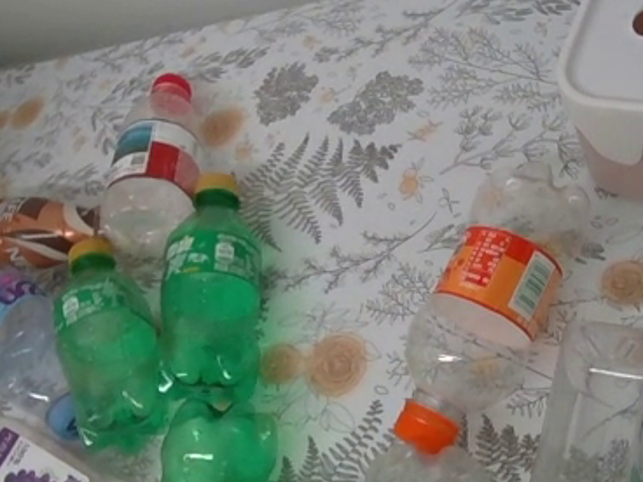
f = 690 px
Compared with 88 mm, is the orange label wider? Yes or no?
=> no
Tell me which way the orange label should move sideways to be centred in the frame.
=> left
